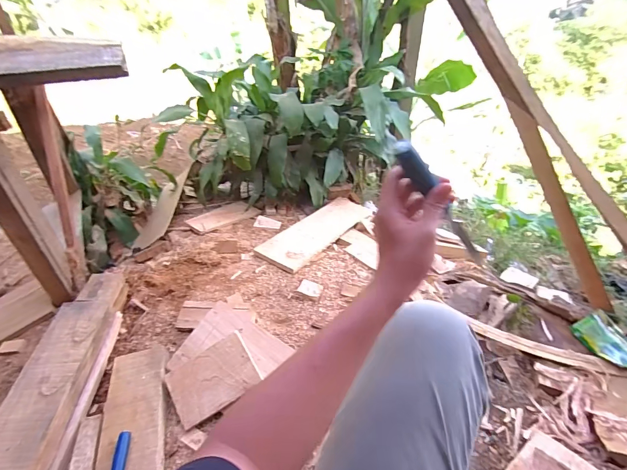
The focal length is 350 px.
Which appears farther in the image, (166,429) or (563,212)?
(563,212)

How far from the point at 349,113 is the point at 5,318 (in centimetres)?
150.9

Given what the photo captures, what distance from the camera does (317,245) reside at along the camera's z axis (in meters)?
1.31

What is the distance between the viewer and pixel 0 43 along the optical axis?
87.8cm

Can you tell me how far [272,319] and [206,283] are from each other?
0.25m

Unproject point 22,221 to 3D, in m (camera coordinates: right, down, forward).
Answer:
(-0.688, -0.031, 0.816)

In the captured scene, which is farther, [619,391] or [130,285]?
[130,285]

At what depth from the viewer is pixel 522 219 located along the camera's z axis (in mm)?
2304

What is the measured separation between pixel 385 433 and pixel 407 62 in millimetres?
1549

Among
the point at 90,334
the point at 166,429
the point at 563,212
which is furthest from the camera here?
the point at 563,212

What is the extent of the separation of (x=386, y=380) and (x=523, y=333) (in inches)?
39.75

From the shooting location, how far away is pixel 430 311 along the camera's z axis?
0.43 metres

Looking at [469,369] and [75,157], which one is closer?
[469,369]

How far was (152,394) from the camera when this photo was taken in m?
0.80

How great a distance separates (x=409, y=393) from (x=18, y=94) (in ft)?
4.48

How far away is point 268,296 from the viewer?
1.09m

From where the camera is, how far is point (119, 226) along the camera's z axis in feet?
4.70

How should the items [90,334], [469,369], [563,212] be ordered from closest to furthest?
[469,369] → [90,334] → [563,212]

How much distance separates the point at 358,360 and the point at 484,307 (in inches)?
35.46

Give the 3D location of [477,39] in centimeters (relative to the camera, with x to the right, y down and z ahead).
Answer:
(38.0, -45.4, 79.9)

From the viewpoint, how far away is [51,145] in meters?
1.08

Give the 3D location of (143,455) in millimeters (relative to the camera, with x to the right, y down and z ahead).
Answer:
(-347, 451, 706)

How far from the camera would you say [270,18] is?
146.6 cm
